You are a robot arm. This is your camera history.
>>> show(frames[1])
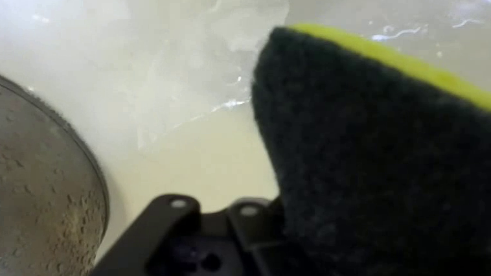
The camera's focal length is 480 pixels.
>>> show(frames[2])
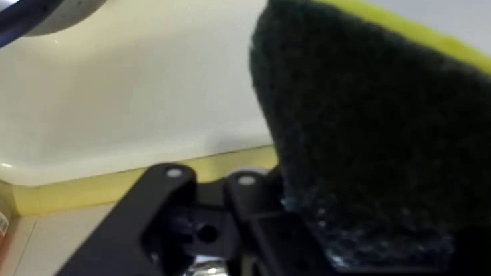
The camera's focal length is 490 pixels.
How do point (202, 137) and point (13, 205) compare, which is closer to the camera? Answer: point (202, 137)
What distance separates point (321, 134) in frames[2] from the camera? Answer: 9.6 cm
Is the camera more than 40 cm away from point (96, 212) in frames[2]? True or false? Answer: true
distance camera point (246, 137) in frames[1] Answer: 26.3 cm
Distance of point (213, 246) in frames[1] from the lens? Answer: 11.0 cm
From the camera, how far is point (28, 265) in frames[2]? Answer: 46.0 cm
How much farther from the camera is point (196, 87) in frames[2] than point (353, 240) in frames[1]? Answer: 36.7 cm
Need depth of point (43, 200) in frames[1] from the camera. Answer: 23.0 cm
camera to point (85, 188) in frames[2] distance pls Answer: 48.0 cm
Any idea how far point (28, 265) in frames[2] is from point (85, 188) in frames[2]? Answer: 8.7 cm
